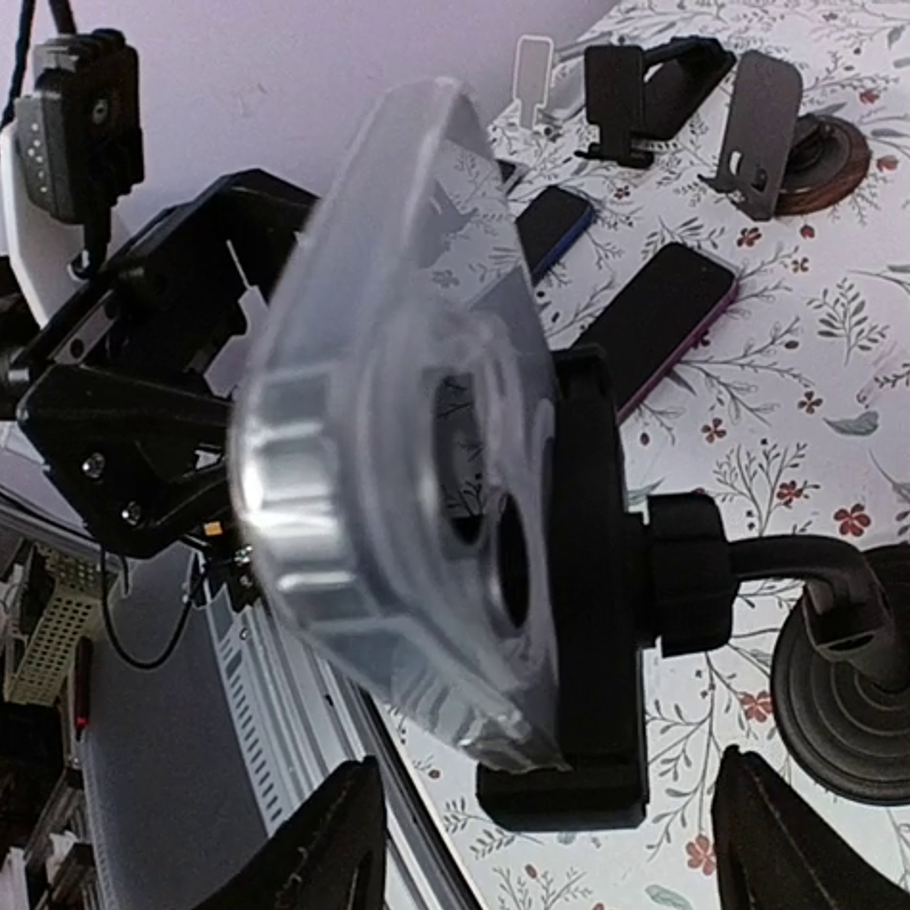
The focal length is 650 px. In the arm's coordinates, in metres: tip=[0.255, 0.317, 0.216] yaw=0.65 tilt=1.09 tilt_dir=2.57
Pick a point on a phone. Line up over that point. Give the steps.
Phone: pixel (682, 288)
Going straight down, the gripper lands at: (547, 790)
Offset right in the picture ~ -0.020 m, after correcting for the viewing angle (in raw pixels, the point is right of the landing spot)
Offset up in the picture ~ 0.281 m
Picture right, in the arm's axes = (cos(yaw), sin(yaw)) = (cos(0.65), sin(0.65)) = (0.796, 0.605)
Picture up, in the arm's axes = (-sin(yaw), cos(yaw)) = (-0.605, 0.796)
Move = offset right * picture right + offset up * picture up = -0.020 * (0.796, 0.605) + 0.281 * (-0.605, 0.796) = (-0.186, 0.212) m
Target = tip + move = (0.255, 0.317) + (-0.186, 0.212) = (0.069, 0.529) m
Length of the move = sqrt((-0.186)**2 + 0.212**2) = 0.282 m
Lined up before moving (within 0.02 m)? 0.282 >= 0.02, so no
